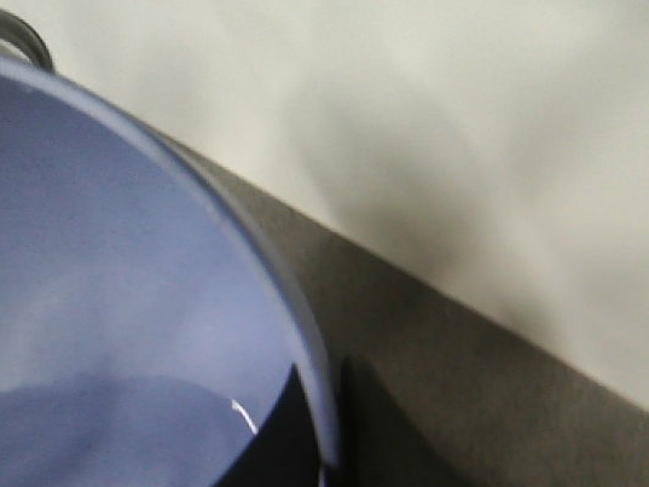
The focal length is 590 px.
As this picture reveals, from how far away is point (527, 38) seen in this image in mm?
251

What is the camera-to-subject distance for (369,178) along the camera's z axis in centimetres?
38.7

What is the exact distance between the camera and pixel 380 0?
28.3 cm

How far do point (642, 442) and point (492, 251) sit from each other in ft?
0.456

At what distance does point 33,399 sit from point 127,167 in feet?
0.223

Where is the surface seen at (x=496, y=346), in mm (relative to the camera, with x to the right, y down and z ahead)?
(114, 68, 393)

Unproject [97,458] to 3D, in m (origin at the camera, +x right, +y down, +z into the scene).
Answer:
(-0.058, 0.055, 0.154)

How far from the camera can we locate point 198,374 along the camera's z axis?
15.1 cm

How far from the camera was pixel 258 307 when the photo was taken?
0.140 meters

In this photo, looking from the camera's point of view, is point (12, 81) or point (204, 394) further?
point (204, 394)

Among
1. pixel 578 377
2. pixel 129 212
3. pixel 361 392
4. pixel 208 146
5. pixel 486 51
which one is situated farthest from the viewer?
pixel 208 146

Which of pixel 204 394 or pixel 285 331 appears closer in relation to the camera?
pixel 285 331

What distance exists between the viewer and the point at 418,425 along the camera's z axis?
0.367m

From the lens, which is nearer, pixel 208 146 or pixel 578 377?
pixel 578 377

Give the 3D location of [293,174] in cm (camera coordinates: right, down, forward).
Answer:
(-2.3, -5.1, 44.0)

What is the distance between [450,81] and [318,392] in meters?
0.229

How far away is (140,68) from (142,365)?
36.5 cm

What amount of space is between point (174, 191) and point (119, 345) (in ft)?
0.152

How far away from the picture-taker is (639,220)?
0.920 ft

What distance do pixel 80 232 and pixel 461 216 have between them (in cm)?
25.5

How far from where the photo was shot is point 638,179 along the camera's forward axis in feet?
0.870

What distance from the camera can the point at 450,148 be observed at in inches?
12.69

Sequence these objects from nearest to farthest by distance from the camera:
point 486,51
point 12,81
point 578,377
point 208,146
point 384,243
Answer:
point 12,81
point 486,51
point 578,377
point 384,243
point 208,146
